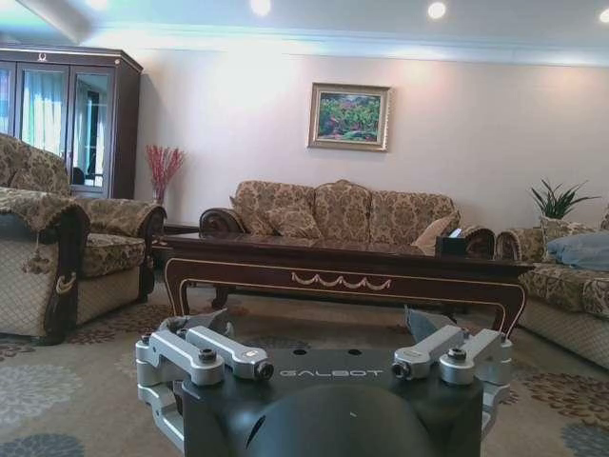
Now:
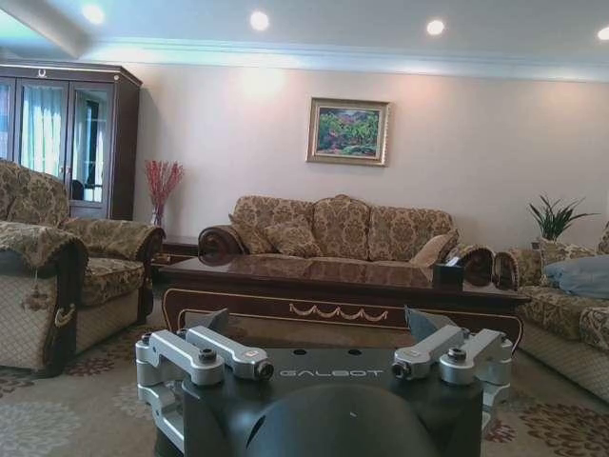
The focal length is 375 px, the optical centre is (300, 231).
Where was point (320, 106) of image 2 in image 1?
[321, 91]
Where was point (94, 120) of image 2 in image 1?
[95, 105]
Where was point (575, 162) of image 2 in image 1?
[576, 147]
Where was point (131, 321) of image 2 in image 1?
[132, 298]
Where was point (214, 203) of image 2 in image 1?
[215, 189]
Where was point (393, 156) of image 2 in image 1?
[394, 141]
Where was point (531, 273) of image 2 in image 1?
[533, 251]
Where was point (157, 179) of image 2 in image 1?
[158, 164]
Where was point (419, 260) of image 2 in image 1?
[420, 242]
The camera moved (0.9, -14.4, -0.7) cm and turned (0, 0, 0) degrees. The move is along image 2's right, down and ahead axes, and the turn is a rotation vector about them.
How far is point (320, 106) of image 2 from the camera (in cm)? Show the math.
Match in image 1: (321, 91)
Lens distortion: small
With the camera's turn undone = (321, 91) rotated by (0, 0, 0) degrees = (321, 91)
Shift in y = 91 - 106 = -15 px
Pixels from centre = 91 - 231 = -140 px
Depth = (focal length × move down - pixels from centre × move ahead) / shift = (375 × (-14.4) - (-140) × (-0.7)) / (-15) = (-5400 - 98) / (-15) = -5498 / (-15) = 366.5 cm
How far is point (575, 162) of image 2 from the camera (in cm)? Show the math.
Match in image 1: (576, 147)
Lens distortion: small
With the camera's turn undone = (576, 147) rotated by (0, 0, 0) degrees = (576, 147)
Shift in y = 147 - 162 = -15 px
Pixels from centre = 147 - 231 = -84 px
Depth = (focal length × move down - pixels from centre × move ahead) / shift = (375 × (-14.4) - (-84) × (-0.7)) / (-15) = (-5400 - 58.8) / (-15) = -5458.8 / (-15) = 363.9 cm
